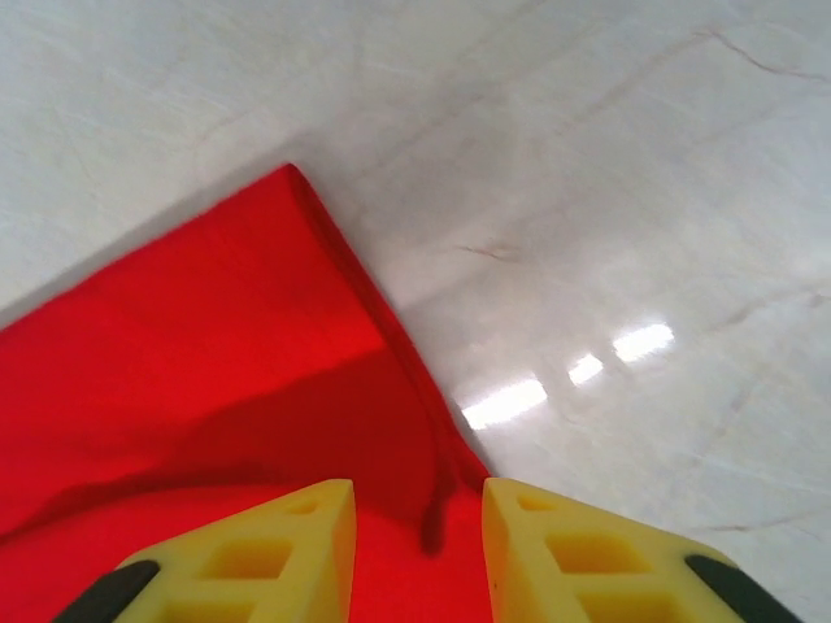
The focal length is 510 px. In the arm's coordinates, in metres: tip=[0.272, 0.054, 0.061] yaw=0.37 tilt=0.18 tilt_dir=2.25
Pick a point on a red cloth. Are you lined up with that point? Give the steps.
Red cloth: pixel (231, 369)
Where the gripper would land: (426, 389)
Offset right in the image ≈ -0.054 m
Offset up in the image ≈ 0.006 m
Image right, in the arm's axes = (cos(yaw), sin(yaw)) = (cos(0.37), sin(0.37)) = (0.932, 0.362)
Image up, in the arm's axes = (-sin(yaw), cos(yaw)) = (-0.362, 0.932)
Move = offset right × image right + offset up × image up = -0.054 × (0.932, 0.362) + 0.006 × (-0.362, 0.932) = (-0.053, -0.014) m
New position = tip + move = (0.272, 0.054) + (-0.053, -0.014) = (0.219, 0.040) m
Distance to move = √((-0.053)² + (-0.014)²) = 0.055 m
Lined up (within 0.02 m)? 0.055 ≥ 0.02, so no
